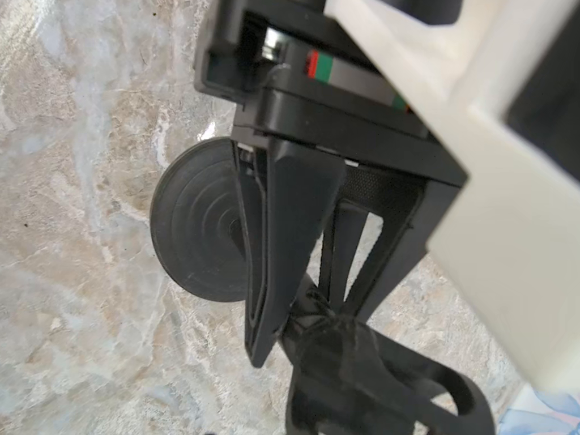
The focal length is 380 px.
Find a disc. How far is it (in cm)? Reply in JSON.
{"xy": [193, 207], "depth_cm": 26.2}
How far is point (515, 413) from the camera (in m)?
0.529
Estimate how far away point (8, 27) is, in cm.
20.6
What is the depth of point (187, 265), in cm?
27.2
